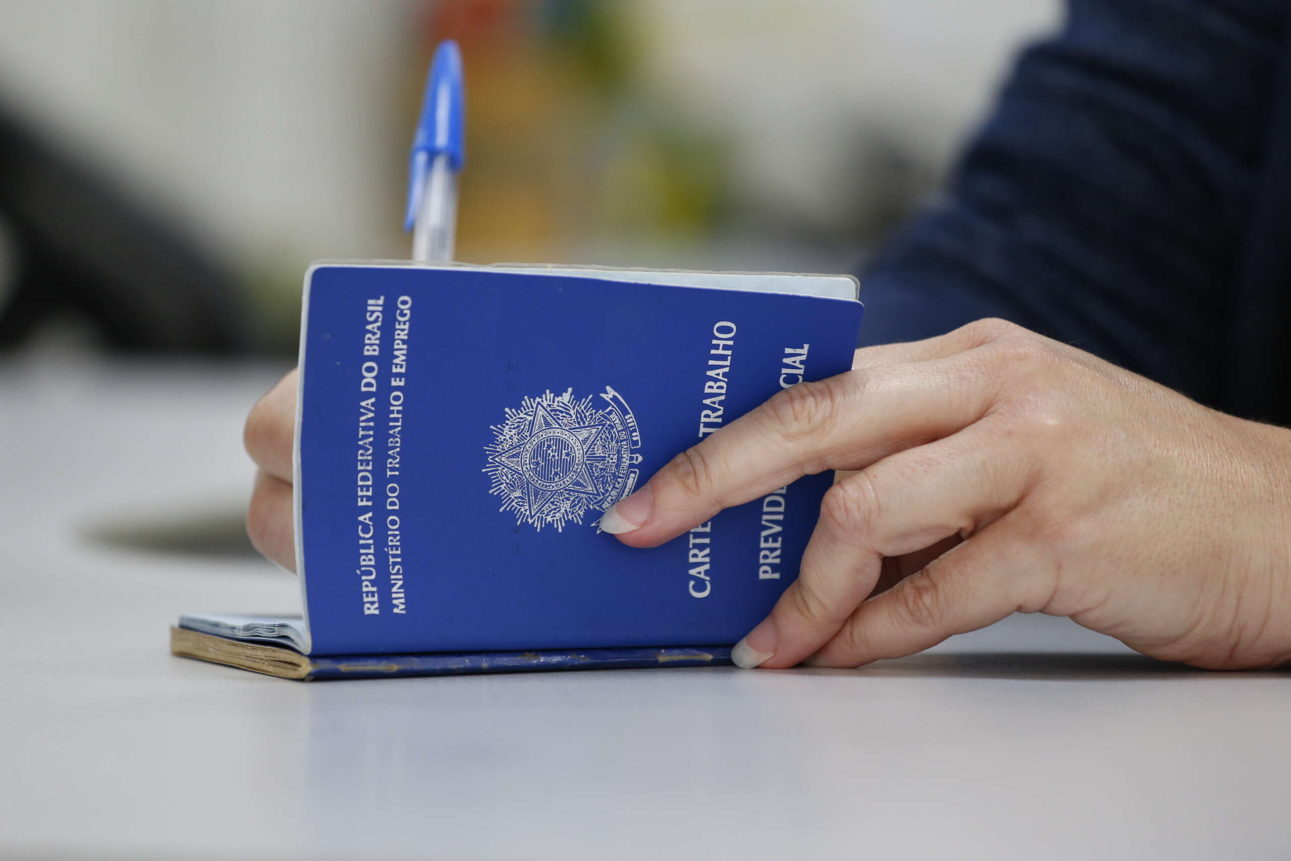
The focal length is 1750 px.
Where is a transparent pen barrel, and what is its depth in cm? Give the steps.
Location: (436, 216)
Opposite edges: (430, 262), (444, 155)
Apparent size = √((444 − 430)² + (262 − 155)²) = 108 px
Actual size ≈ 2.9 cm
Depth = focal length × actual size / apparent size = 1750 × 2.9 / 108 = 47.0 cm
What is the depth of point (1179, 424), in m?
0.39
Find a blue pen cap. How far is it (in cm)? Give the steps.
Location: (438, 123)
Opposite edges: (411, 229), (456, 43)
Apparent size = √((456 − 411)² + (229 − 43)²) = 191 px
Actual size ≈ 5.1 cm
Depth = focal length × actual size / apparent size = 1750 × 5.1 / 191 = 46.7 cm
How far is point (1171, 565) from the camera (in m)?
0.38
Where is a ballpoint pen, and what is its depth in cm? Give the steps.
Location: (438, 159)
Opposite edges: (427, 262), (448, 40)
Apparent size = √((448 − 427)² + (262 − 40)²) = 223 px
Actual size ≈ 5.9 cm
Depth = focal length × actual size / apparent size = 1750 × 5.9 / 223 = 46.3 cm
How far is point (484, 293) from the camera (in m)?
0.36
